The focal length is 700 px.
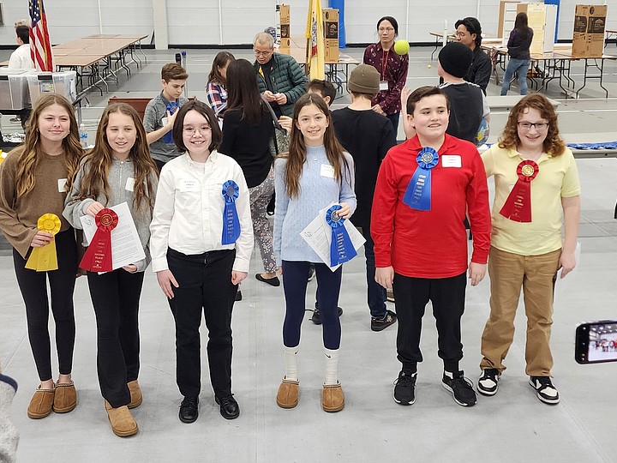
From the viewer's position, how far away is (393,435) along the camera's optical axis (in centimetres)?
322

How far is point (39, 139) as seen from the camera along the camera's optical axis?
3193 millimetres

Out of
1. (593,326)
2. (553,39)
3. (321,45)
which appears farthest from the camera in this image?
(553,39)

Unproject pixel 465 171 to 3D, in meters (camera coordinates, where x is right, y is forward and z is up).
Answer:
(0.70, 3.13, 0.27)

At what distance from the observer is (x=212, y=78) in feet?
16.7

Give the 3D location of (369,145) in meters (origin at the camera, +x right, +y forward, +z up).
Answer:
(0.35, 3.93, 0.49)

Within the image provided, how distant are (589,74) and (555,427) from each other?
13.4 meters

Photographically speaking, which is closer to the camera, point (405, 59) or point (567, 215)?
point (567, 215)

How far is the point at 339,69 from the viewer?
16.7 meters

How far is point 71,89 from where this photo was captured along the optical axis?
19.8 ft

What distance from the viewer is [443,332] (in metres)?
3.40

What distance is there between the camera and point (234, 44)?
64.2ft

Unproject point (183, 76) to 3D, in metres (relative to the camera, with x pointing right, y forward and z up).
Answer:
(-0.84, 4.68, 1.04)

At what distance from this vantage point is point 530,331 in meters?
3.50

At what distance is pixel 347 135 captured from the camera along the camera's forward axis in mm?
3923

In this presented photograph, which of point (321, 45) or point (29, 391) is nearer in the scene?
point (29, 391)

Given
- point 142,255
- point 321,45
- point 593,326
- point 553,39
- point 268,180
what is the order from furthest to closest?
point 553,39 > point 321,45 > point 268,180 > point 142,255 > point 593,326

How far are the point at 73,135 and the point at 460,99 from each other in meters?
2.24

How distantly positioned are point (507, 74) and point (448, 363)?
912 cm

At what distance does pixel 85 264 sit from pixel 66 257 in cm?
27

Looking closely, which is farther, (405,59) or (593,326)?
(405,59)

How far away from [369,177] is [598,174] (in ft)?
14.3

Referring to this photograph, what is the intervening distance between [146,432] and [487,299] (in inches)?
97.3
